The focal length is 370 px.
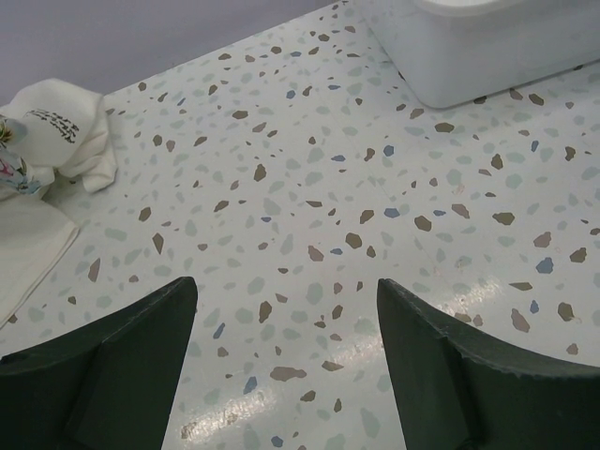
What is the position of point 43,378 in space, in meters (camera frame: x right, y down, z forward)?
(-0.044, 0.025, 0.060)

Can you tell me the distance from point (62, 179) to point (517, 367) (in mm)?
534

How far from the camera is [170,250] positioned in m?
0.389

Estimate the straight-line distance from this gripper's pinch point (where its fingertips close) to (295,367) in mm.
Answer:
193

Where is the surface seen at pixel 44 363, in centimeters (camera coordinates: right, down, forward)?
(-4.9, 2.5, 6.7)

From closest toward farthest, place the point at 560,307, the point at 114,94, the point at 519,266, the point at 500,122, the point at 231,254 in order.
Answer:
the point at 560,307 < the point at 519,266 < the point at 231,254 < the point at 500,122 < the point at 114,94

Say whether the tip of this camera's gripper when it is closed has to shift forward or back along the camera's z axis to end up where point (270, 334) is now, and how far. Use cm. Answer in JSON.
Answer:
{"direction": "forward", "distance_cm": 18.4}

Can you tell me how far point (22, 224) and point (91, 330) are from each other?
42.3 cm

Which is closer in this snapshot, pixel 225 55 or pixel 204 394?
pixel 204 394

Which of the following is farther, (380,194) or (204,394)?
(380,194)

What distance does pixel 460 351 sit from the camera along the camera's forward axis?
7.7 cm

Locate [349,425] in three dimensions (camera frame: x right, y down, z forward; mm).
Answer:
(34, 157, 289)

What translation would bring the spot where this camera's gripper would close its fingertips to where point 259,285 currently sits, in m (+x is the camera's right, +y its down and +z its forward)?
(-0.037, 0.032, 0.209)

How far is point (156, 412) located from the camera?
10.7cm

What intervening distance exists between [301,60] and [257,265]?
0.309 m

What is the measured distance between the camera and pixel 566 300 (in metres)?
0.310

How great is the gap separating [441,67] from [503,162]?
0.119 meters

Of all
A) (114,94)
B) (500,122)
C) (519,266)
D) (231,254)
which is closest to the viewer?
(519,266)

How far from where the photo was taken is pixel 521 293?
0.318m

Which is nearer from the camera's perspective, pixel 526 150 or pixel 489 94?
pixel 526 150

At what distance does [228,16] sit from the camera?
1.790 feet

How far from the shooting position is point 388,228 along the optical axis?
36.6cm

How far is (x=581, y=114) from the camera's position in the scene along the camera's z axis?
0.399 metres

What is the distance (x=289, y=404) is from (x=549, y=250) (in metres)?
0.271

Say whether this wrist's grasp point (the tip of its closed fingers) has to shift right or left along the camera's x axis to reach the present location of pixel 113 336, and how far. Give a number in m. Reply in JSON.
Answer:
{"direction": "left", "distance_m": 0.037}

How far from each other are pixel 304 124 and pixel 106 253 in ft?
0.892

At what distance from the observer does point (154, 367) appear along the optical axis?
4.13 inches
